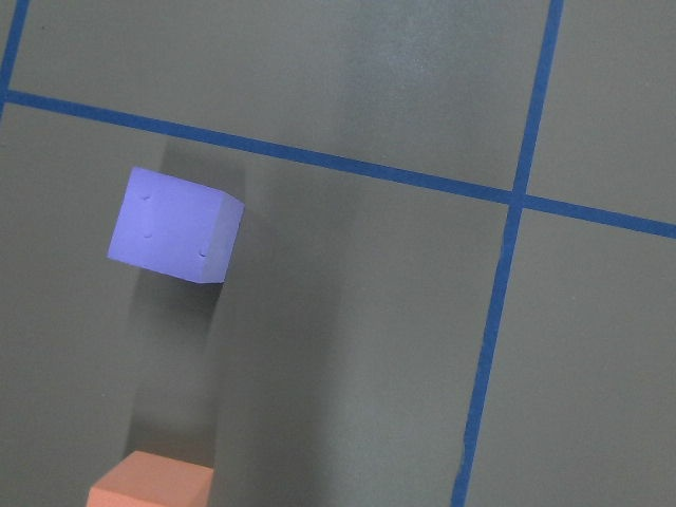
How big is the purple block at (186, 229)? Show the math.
True size ~ 7.9 cm
Edge pixels: (120, 211), (233, 243)
Size in pixels = sqrt((233 - 120)**2 + (243 - 211)**2) = 117 px
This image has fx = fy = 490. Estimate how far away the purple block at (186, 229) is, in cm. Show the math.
Distance = focal length * true size / size in pixels = 490 * 7.9 / 117 = 33.1 cm
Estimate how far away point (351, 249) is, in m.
0.365
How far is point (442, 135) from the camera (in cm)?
36.7
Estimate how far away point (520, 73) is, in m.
0.368
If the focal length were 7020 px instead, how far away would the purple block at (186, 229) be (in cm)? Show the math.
Distance = focal length * true size / size in pixels = 7020 * 7.9 / 117 = 474.0 cm
